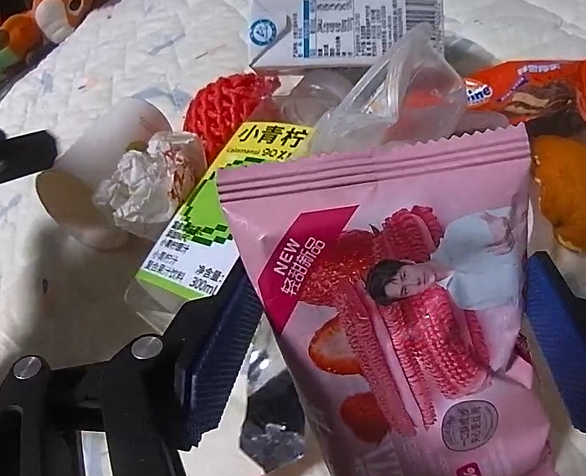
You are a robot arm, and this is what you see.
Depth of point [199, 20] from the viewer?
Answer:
~44.8cm.
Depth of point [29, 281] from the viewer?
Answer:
~28.2cm.
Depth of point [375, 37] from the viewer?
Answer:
~21.5cm.
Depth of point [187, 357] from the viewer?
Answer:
~8.1cm.
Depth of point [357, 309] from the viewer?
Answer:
~10.5cm.
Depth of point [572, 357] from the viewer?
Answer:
~7.4cm.
